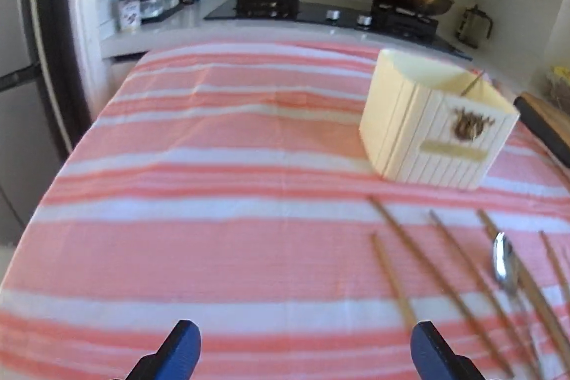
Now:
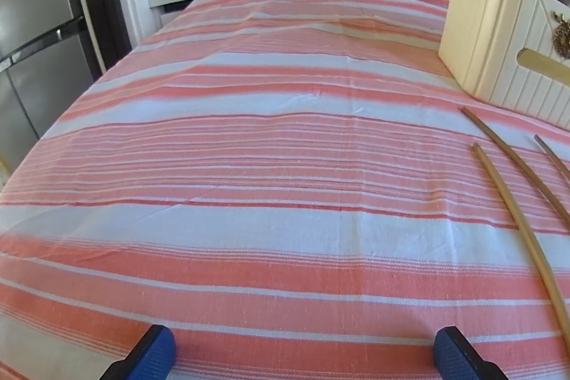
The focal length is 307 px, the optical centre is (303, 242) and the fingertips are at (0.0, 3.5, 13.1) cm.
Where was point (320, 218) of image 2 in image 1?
[262, 306]
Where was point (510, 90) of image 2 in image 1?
[412, 171]
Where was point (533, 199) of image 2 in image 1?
[416, 272]
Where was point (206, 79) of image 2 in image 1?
[170, 179]
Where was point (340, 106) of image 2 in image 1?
[274, 209]
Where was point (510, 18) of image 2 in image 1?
[415, 118]
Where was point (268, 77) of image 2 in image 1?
[218, 177]
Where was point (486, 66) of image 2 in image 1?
[393, 155]
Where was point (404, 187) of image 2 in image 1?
[318, 278]
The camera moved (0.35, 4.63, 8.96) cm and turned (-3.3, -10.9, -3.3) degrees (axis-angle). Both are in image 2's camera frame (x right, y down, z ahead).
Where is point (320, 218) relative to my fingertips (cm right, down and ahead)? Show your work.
In image 1: (262, 306)
Lens distortion: small
With the camera's turn undone = (262, 306) rotated by (3.3, 10.9, 3.3) degrees = (318, 287)
Parallax in y = 287 - 218 = 69 px
Pixels from centre = 287 - 242 = 45 px
Depth = (focal length * move down - pixels from centre * move ahead) / parallax = (307 * 4.63 - 45 * 8.96) / 69 = (1421.41 - 403.2) / 69 = 1018.21 / 69 = 14.8 cm
Right of the camera = (x - centre x) * depth / focal length = (320 - 303) * 14.8 / 307 = 0.8 cm
Down from the camera = (y - centre y) * depth / focal length = (218 - 242) * 14.8 / 307 = -1.2 cm
Offset = (right, down, depth) - fingertips = (0.8, -1.2, 14.8) - (0.0, 3.5, 13.1) = (0.8, -4.7, 1.7) cm
Between the fingers? no
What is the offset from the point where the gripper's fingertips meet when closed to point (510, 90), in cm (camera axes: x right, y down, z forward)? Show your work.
In image 1: (412, 171)
Lens distortion: too large to triangulate
Depth ≈ 20.2 cm
Right of the camera ≈ 18.4 cm
Down from the camera ≈ -13.6 cm
Offset = (right, down, depth) - fingertips = (18.4, -13.6, 20.2) - (0.0, 3.5, 13.1) = (18.4, -17.1, 7.1) cm
Between the fingers? no
